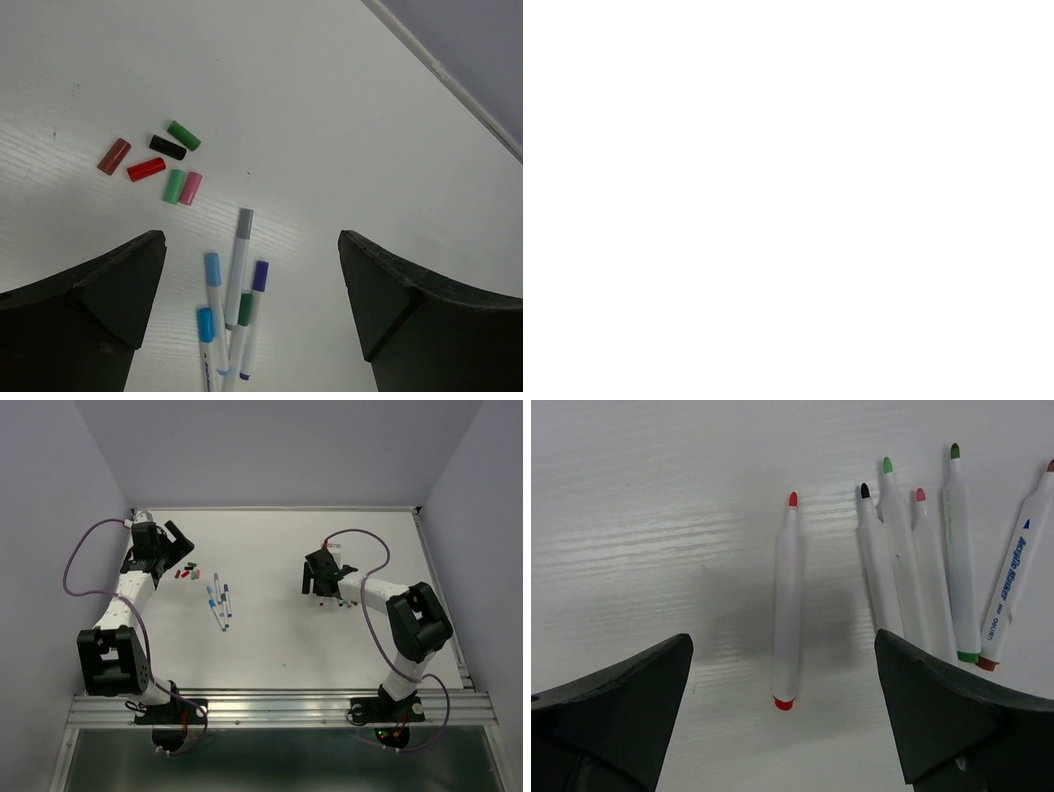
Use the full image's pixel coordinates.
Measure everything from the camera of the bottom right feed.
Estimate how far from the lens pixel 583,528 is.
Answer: 156 millimeters.
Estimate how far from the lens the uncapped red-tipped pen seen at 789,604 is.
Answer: 170 millimeters.
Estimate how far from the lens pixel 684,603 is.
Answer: 166 millimeters.
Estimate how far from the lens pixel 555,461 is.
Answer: 150 millimeters.
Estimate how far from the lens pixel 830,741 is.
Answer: 187 millimeters.
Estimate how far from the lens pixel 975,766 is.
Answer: 68 millimeters.
